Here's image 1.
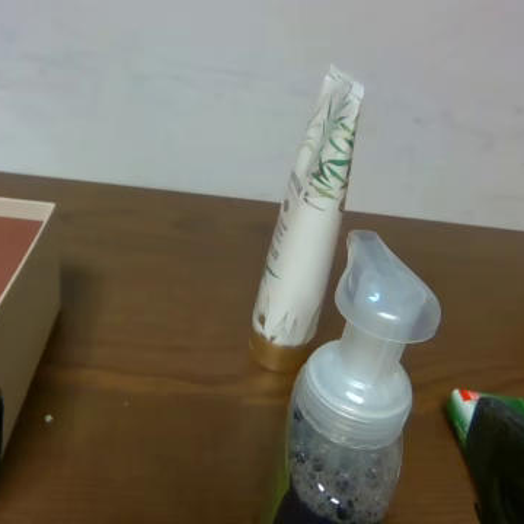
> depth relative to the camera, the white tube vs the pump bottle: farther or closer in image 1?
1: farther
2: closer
1
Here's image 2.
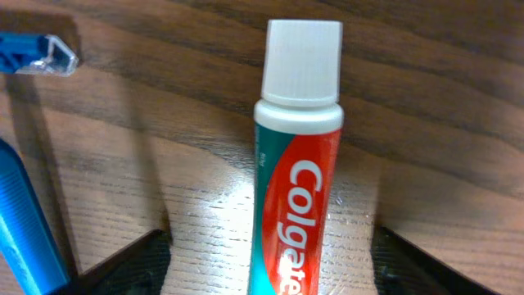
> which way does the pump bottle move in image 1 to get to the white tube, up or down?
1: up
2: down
1
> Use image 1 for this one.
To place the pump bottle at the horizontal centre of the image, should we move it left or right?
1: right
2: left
2
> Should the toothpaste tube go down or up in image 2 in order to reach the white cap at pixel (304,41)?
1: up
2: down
1
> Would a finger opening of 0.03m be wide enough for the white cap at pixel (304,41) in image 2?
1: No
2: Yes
2
